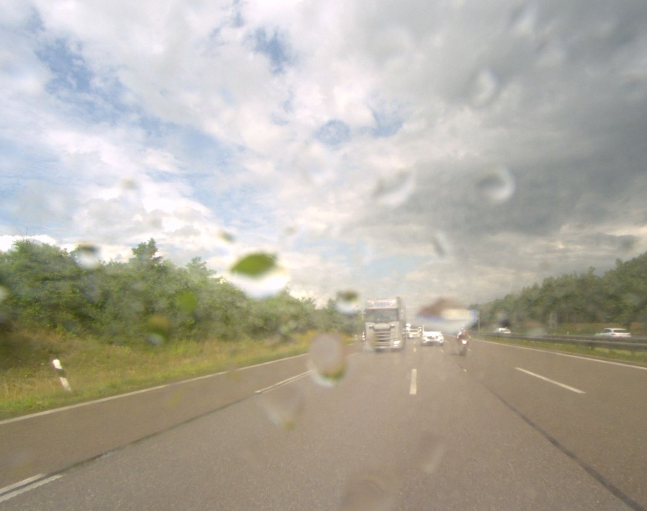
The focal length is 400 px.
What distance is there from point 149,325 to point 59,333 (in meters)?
4.65

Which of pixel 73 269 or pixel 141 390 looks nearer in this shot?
pixel 141 390

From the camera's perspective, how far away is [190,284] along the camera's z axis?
95.7ft

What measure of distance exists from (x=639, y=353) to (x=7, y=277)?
26804 millimetres

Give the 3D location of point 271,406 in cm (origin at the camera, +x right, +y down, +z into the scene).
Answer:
(-117, 341, 868)

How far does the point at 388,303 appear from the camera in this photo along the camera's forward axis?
2740 cm

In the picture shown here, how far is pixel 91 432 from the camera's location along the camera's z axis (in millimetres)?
6912

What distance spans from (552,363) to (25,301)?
23.0 metres

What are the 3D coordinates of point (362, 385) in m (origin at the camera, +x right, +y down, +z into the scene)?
(1.20, 3.91, 11.44)

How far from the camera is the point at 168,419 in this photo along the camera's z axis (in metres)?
7.72

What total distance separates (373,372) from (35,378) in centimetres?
1251

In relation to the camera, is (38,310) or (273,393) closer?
(273,393)

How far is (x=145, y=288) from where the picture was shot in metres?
24.2

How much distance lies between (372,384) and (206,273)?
26.4 m

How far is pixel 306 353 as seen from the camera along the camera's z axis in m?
28.9

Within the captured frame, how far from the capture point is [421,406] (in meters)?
7.96

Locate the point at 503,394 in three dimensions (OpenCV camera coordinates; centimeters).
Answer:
(441, 335, 882)

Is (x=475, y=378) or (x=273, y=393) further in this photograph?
(x=475, y=378)

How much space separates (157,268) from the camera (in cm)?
2859

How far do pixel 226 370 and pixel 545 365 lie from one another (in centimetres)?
1343

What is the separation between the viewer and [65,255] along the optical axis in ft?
70.0

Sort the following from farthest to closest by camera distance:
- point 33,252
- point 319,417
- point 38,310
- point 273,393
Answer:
1. point 33,252
2. point 38,310
3. point 273,393
4. point 319,417

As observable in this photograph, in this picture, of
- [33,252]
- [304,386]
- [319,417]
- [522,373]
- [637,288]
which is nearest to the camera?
[319,417]
